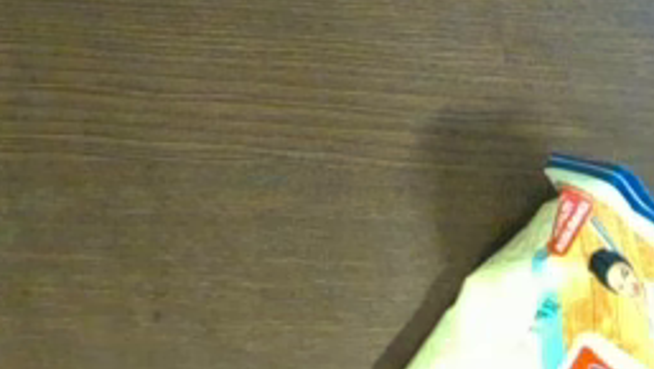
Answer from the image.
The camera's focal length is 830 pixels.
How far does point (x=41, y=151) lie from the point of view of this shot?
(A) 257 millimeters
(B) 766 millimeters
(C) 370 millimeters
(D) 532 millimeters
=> C
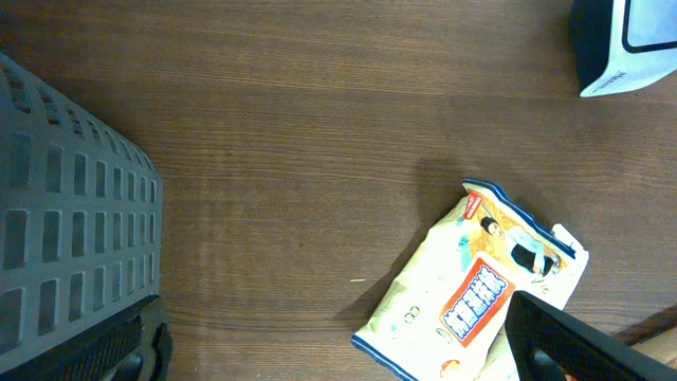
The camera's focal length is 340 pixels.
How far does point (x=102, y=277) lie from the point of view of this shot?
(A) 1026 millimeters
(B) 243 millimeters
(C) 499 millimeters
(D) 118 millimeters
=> B
